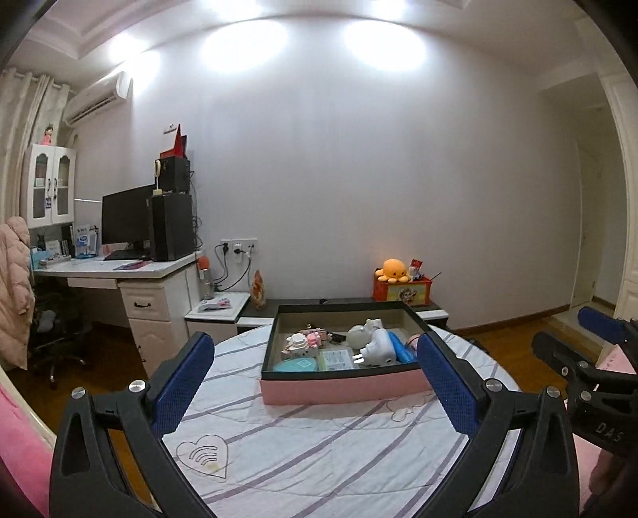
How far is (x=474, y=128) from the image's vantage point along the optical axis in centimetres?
136.1

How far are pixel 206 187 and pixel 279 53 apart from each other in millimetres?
1078

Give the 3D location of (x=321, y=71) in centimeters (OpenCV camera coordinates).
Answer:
(5.7, -126.3, 127.6)

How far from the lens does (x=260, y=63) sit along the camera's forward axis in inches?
49.08

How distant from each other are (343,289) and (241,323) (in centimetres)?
67.9

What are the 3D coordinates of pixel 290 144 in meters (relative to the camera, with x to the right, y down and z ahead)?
(-0.133, -0.717, 1.379)

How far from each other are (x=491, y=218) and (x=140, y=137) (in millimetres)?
2700

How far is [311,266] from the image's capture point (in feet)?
5.01

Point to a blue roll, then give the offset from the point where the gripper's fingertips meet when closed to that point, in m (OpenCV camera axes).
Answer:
(401, 347), offset (0.144, 0.104, 0.234)

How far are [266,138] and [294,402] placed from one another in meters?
1.46

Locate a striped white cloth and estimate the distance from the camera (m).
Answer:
[299, 446], 0.221 m

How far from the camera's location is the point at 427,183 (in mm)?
1445

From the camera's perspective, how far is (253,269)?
1516 mm

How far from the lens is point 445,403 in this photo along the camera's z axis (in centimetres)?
7.2

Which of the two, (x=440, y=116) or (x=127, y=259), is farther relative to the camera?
(x=440, y=116)

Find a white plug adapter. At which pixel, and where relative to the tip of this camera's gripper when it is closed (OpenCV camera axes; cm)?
[377, 347], offset (10.2, 9.9, 23.0)

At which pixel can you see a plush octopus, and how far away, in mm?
[393, 271], 1346 mm

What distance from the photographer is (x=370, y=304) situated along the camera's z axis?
0.52 metres

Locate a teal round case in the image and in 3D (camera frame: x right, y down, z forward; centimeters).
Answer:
[297, 365], at (-2.2, 14.9, 33.4)

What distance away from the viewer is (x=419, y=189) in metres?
1.45
